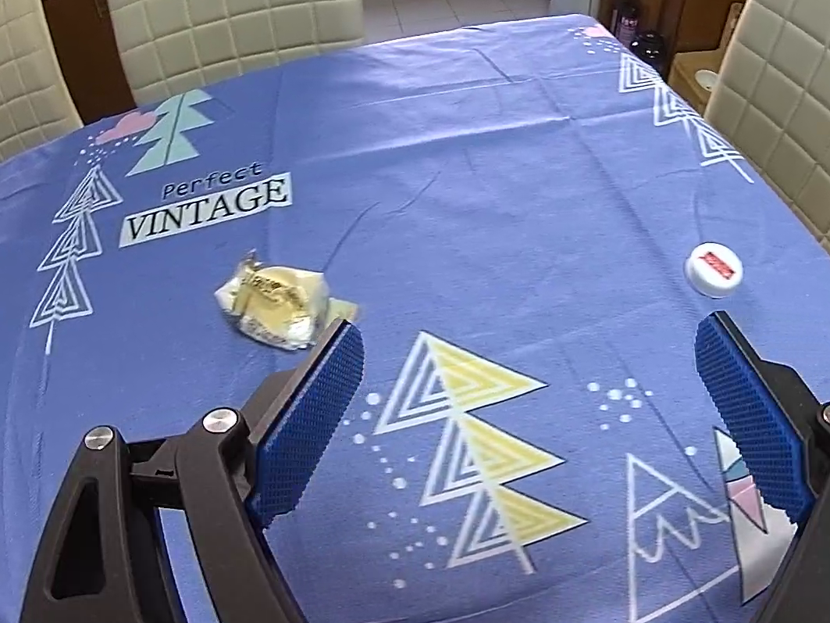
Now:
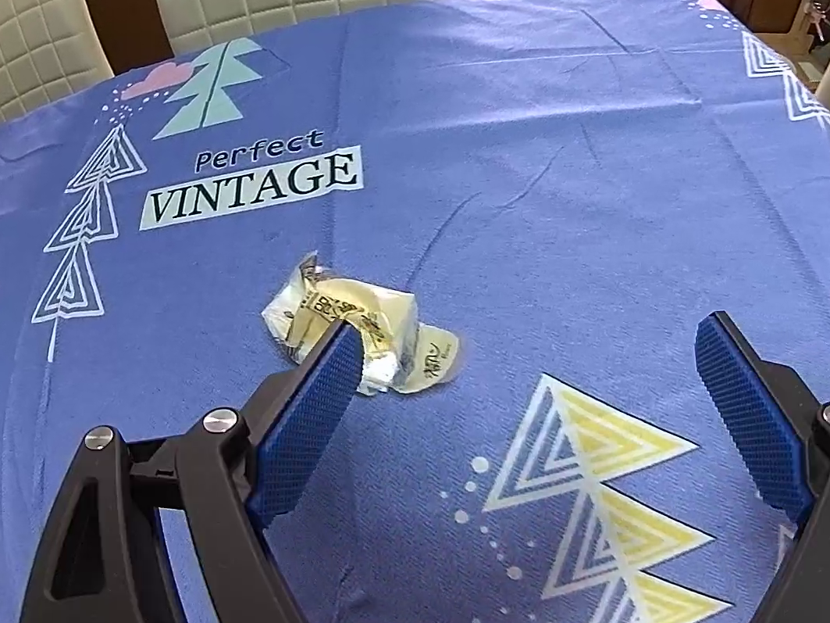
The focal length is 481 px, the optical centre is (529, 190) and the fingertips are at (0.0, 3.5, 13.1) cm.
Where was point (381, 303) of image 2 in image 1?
[299, 280]
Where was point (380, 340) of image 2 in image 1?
[300, 308]
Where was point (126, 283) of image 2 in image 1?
[109, 287]
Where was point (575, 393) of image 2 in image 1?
[445, 344]
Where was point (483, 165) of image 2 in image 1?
[383, 181]
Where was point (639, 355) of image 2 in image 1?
[498, 315]
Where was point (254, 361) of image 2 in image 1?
[213, 335]
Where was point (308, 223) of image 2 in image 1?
[249, 233]
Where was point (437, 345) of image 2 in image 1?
[342, 313]
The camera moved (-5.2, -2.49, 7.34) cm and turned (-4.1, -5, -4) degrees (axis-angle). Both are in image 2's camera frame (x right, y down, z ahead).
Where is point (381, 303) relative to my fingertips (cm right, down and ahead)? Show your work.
In image 1: (299, 280)
Lens distortion: large, but it mostly cancels out here
With the camera's turn undone = (299, 280) rotated by (4.1, 5, 4) degrees = (346, 228)
Shift in y = 228 - 303 = -75 px
Pixels from centre = 228 - 190 = 38 px
Depth = (focal length * move down - pixels from centre * move ahead) / shift = (481 * (-2.49) - 38 * 7.34) / (-75) = (-1197.69 - 278.92) / (-75) = -1476.61 / (-75) = 19.7 cm
Right of the camera: about -6.4 cm
Down from the camera: about 4.9 cm
Offset = (right, down, depth) - fingertips = (-6.4, 4.9, 19.7) - (0.0, 3.5, 13.1) = (-6.4, 1.4, 6.6) cm
Between the fingers? no
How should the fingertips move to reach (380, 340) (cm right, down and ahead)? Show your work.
In image 1: (300, 308)
Lens distortion: large, but it mostly cancels out here
With the camera's turn undone = (300, 308) rotated by (4.1, 5, 4) degrees = (346, 255)
Shift in y = 255 - 340 = -85 px
Pixels from centre = 255 - 190 = 65 px
Depth = (focal length * move down - pixels from centre * move ahead) / shift = (481 * (-2.49) - 65 * 7.34) / (-85) = (-1197.69 - 477.1) / (-85) = -1674.79 / (-85) = 19.7 cm
Right of the camera: about -6.6 cm
Down from the camera: about 6.6 cm
Offset = (right, down, depth) - fingertips = (-6.6, 6.6, 19.7) - (0.0, 3.5, 13.1) = (-6.6, 3.1, 6.6) cm
Between the fingers? no
